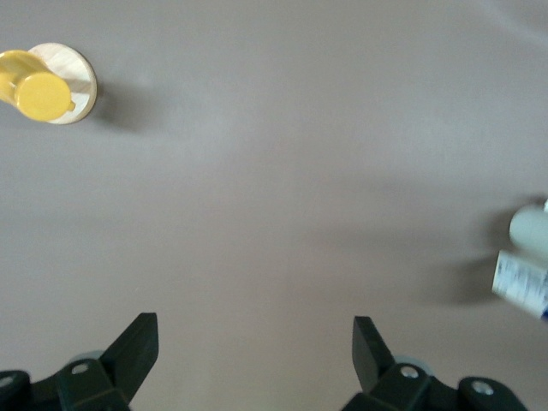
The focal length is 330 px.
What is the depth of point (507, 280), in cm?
59.0
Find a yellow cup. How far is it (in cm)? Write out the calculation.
Pixel: (38, 93)
Edge pixels: (18, 109), (46, 67)
Apparent size = √((46 - 18)² + (109 - 67)²) = 50 px
True size ≈ 6.6 cm
Distance = focal length × true size / apparent size = 330 × 6.6 / 50 = 43.6 cm
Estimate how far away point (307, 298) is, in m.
0.625
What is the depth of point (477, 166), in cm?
57.9
